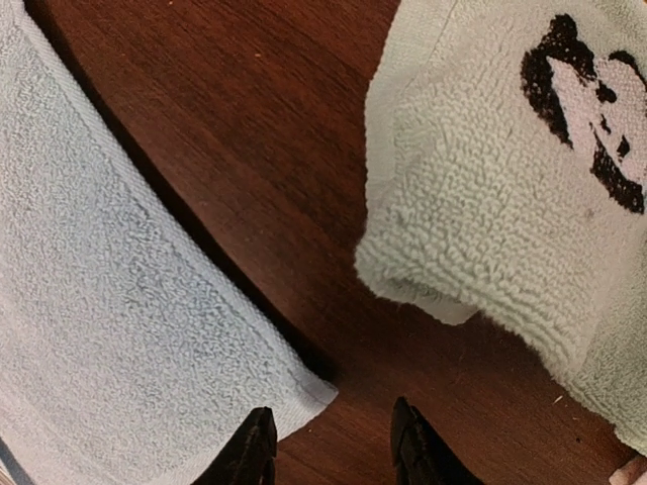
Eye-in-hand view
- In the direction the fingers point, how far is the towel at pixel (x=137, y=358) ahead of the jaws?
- That'd be 2.4 centimetres.
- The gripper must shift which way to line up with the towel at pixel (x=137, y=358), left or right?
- Left, I think.
